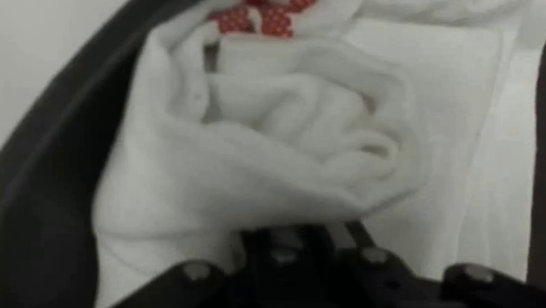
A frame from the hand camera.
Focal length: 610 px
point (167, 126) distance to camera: 14.1cm
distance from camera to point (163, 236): 15.2cm
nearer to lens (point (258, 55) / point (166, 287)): Point (166, 287)
